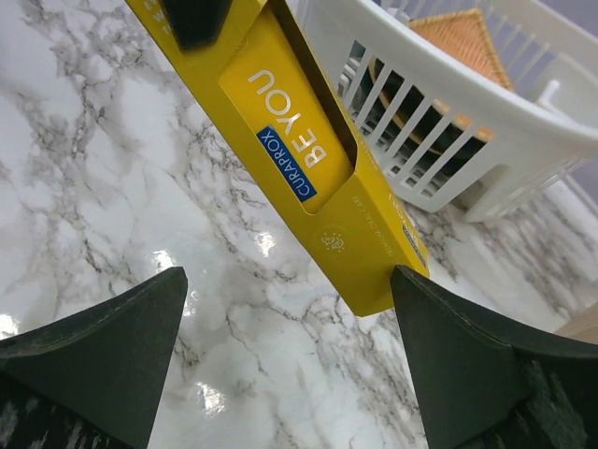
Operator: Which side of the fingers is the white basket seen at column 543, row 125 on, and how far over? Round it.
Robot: Right by 7 in
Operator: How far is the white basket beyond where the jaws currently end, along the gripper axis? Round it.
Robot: 6 in
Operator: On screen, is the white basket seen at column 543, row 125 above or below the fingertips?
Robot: Above
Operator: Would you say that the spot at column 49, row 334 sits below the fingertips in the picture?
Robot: Yes
